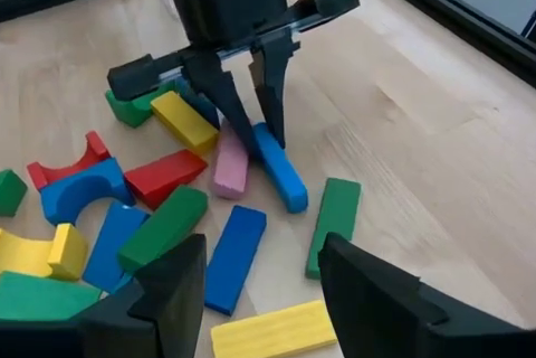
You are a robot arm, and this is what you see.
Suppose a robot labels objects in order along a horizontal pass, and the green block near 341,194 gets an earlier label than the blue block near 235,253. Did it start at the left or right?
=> Right.
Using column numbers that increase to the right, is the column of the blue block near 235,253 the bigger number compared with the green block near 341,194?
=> No.
